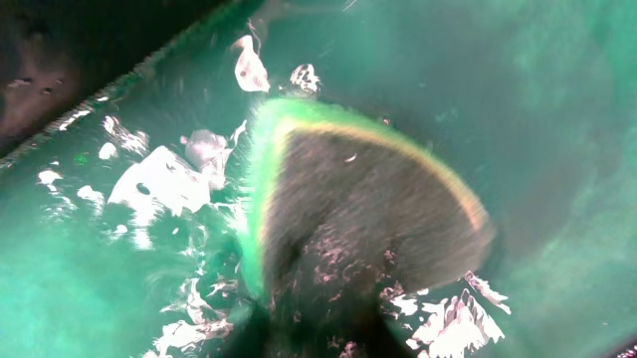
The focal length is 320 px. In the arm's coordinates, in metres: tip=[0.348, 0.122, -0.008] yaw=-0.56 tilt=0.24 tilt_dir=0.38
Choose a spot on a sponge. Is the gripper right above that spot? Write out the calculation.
Sponge: pixel (365, 215)
Spot straight below the gripper: (315, 292)
Gap right in the image ~ 0.011 m
Gap up in the image ~ 0.027 m
Image right, in the arm's axes = (cos(yaw), sin(yaw)) = (cos(-0.56), sin(-0.56)) = (0.847, -0.531)
Image up, in the arm's axes = (-sin(yaw), cos(yaw)) = (0.531, 0.847)
Move = gap right * image right + gap up * image up = 0.011 * (0.847, -0.531) + 0.027 * (0.531, 0.847) = (0.024, 0.017) m
Goal = tip + move = (0.348, 0.122) + (0.024, 0.017) = (0.372, 0.139) m
Distance to move = sqrt(0.024**2 + 0.017**2) = 0.029 m
Lined up (within 0.02 m)? 0.029 >= 0.02, so no
